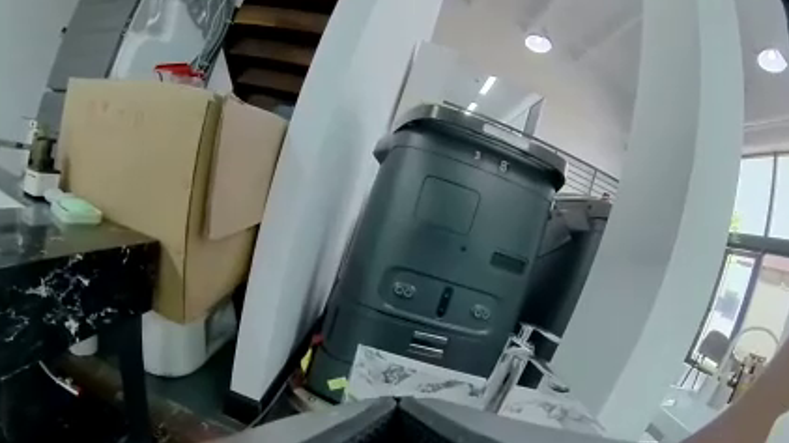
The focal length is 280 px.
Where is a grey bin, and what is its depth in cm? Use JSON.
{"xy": [462, 247], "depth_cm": 73.9}
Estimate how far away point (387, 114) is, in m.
1.473
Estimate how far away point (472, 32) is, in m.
3.842
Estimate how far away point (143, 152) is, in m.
0.404
